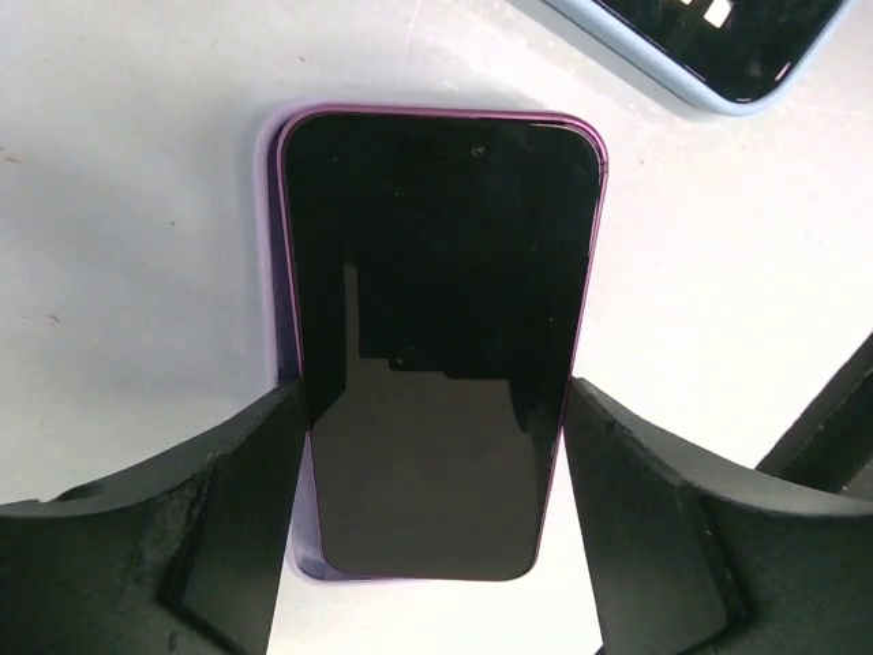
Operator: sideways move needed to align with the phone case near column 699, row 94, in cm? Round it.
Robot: right 7 cm
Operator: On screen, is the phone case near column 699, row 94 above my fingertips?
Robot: yes
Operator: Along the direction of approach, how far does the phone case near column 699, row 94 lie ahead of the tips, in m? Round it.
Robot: 0.05 m
